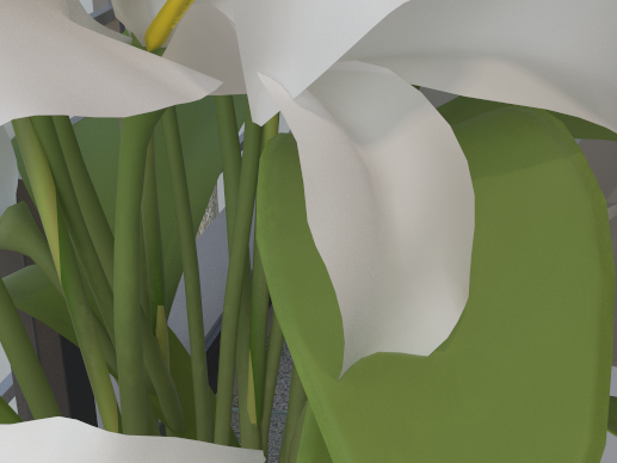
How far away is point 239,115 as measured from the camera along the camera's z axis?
1.51 feet

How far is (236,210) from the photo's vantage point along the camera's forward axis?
13.4 inches

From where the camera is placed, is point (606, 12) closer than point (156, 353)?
Yes

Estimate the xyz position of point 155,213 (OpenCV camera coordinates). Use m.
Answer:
(-0.06, -0.01, 0.38)

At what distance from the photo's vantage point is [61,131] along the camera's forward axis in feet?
1.14

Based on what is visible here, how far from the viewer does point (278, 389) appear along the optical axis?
1823 millimetres

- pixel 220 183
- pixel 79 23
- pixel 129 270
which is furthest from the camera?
pixel 220 183

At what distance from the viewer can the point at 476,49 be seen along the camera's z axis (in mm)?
201

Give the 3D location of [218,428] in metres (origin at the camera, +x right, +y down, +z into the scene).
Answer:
(-0.03, 0.07, 0.37)

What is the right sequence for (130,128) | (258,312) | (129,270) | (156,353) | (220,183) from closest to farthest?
(130,128), (129,270), (258,312), (156,353), (220,183)

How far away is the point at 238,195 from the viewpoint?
1.11ft

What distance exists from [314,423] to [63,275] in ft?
0.33

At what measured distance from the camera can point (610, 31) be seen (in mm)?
207

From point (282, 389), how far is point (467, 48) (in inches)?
65.0

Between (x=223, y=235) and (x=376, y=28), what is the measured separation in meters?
3.35

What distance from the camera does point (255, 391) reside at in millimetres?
379

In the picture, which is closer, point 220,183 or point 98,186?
point 98,186

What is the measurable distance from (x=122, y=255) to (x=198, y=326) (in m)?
0.13

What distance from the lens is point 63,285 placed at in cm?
30

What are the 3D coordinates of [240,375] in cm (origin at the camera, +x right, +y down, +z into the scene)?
(-2, 5, 38)

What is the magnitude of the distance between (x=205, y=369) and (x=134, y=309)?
5.0 inches

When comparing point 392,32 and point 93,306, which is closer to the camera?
point 392,32

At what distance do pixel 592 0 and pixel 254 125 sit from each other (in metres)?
0.14
